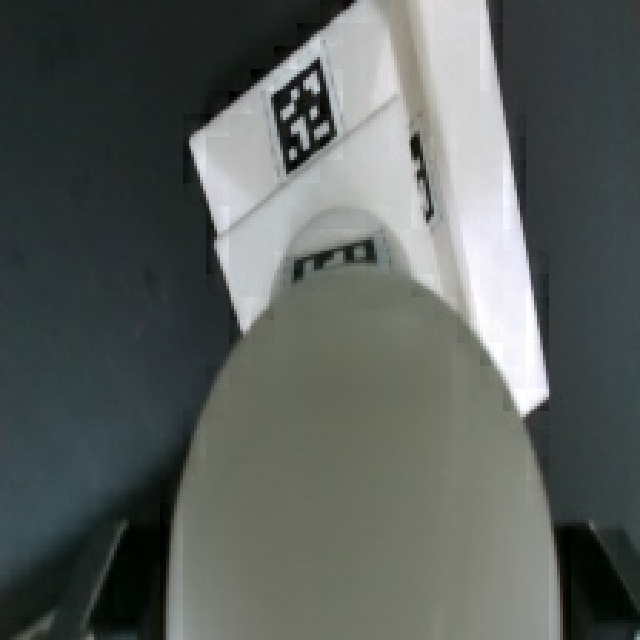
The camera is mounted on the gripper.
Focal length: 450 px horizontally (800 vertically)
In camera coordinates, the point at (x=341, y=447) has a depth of 7 centimetres.
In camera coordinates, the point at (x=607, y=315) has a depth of 20 centimetres.
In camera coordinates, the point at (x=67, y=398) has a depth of 20 centimetres.
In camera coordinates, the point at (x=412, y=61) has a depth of 17 centimetres.
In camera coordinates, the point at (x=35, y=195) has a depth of 19 centimetres.
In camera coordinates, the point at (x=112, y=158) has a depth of 18 centimetres.
